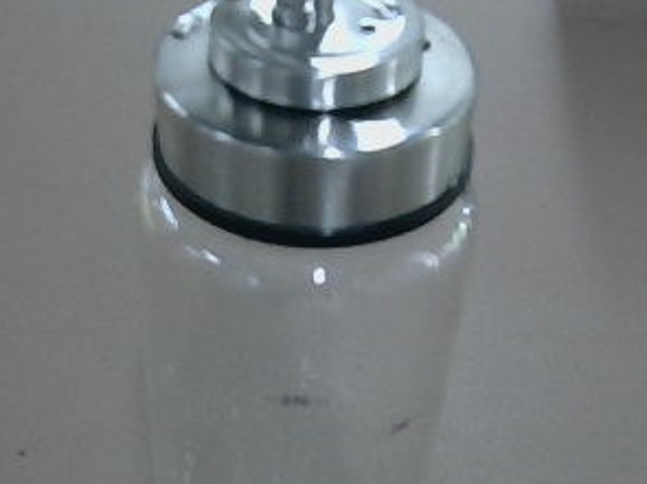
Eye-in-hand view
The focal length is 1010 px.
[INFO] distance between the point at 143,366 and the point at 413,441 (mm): 156
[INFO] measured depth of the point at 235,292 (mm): 155
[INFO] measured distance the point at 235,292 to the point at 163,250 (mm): 14
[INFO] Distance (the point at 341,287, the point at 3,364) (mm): 204
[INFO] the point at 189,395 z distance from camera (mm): 175
